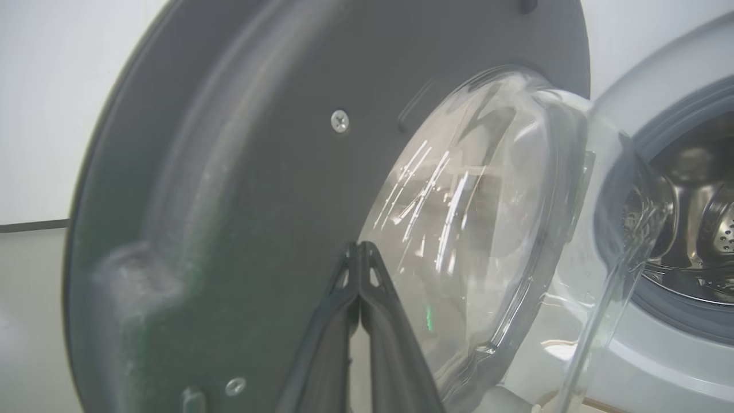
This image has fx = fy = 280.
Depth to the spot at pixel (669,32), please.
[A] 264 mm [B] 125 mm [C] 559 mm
A
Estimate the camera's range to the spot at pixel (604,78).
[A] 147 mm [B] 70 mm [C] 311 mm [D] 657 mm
C
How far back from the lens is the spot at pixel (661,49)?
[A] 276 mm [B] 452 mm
A
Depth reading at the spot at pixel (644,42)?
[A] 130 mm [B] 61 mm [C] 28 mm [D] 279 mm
D
